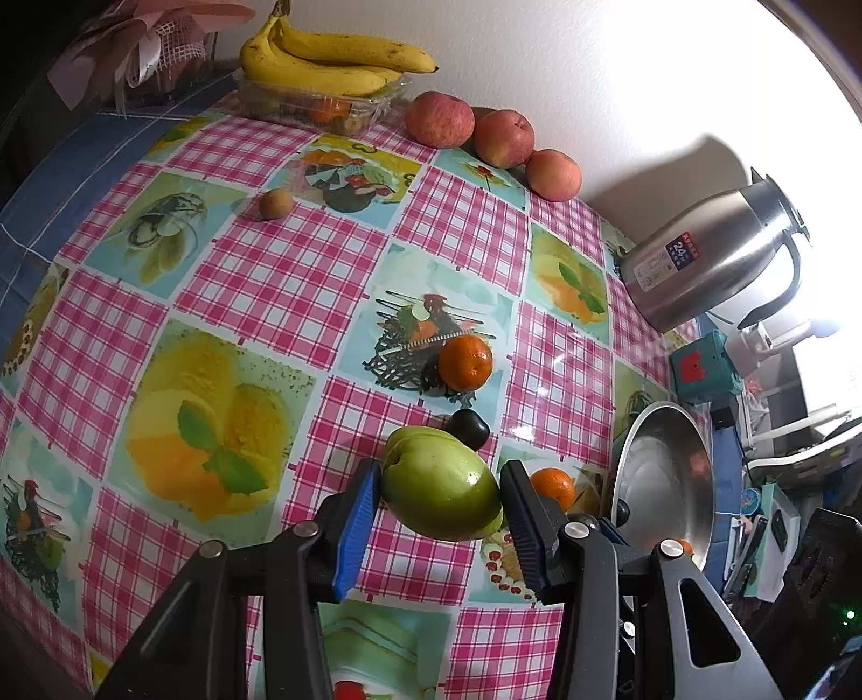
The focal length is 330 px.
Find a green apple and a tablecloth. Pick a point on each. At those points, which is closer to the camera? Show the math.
Green apple: at (439, 495), depth ≈ 10.6 cm
Tablecloth: at (280, 280), depth ≈ 20.4 cm
Depths: 10.6 < 20.4
Closer: green apple
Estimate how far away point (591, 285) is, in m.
0.335
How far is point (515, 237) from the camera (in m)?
0.304
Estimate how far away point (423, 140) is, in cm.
30.3
